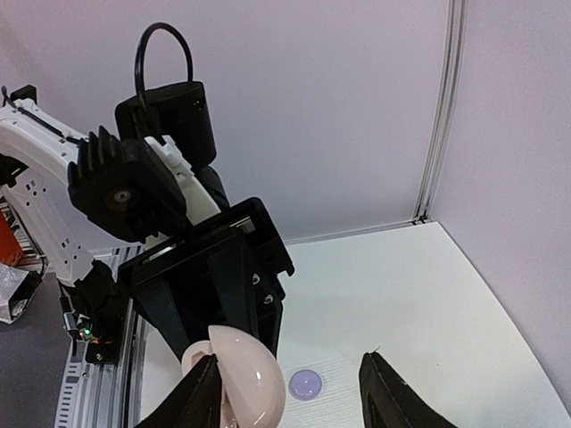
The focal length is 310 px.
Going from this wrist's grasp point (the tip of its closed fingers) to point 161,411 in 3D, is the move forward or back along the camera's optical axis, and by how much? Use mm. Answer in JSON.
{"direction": "back", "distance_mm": 34}

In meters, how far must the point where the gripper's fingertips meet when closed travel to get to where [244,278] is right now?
0.056

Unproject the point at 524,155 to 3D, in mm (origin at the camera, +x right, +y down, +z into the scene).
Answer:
(421, -102, 420)

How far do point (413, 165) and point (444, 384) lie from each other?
506 mm

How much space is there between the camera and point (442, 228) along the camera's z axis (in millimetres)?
707

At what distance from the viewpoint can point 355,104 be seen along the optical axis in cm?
58.6

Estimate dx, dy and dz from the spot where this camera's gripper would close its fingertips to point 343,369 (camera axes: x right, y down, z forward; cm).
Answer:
(8.9, 19.9, 34.6)

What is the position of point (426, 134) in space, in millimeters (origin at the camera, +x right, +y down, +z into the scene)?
(330, -187, 656)

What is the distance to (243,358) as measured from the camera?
9.4 centimetres

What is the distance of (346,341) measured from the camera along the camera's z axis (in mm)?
483

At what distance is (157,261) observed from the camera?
0.518 ft

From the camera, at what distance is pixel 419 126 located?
25.25 inches

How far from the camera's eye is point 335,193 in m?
0.708

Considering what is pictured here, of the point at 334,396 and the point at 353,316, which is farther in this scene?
the point at 353,316

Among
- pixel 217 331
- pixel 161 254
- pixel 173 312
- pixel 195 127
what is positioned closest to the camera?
pixel 217 331

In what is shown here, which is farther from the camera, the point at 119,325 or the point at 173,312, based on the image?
the point at 119,325

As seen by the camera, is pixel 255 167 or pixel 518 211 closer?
pixel 518 211

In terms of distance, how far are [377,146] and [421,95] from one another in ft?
0.512

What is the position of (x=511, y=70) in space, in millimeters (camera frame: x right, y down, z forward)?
(403, -255, 401)

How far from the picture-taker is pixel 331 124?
60.4cm

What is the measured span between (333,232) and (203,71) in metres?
0.495

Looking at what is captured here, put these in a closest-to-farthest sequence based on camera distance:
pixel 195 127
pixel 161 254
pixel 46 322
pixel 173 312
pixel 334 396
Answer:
pixel 173 312
pixel 161 254
pixel 195 127
pixel 334 396
pixel 46 322

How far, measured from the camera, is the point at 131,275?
0.163 m

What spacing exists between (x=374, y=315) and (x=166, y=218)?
1.594 ft

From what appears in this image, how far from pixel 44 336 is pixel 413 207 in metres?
0.956

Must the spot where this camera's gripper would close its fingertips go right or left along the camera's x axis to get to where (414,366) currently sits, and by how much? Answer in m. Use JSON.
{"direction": "right", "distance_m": 0.210}

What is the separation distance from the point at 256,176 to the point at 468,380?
0.569 meters
